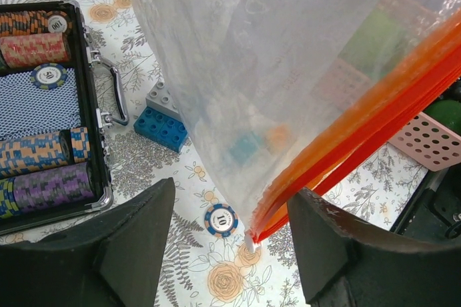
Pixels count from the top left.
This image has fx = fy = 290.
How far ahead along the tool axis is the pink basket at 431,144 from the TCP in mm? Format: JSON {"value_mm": 173}
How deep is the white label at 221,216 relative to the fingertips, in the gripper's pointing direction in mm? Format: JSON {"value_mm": 78}
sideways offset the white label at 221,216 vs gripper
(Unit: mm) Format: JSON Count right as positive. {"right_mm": -13}
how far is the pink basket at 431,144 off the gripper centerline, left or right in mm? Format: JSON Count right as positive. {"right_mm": 270}
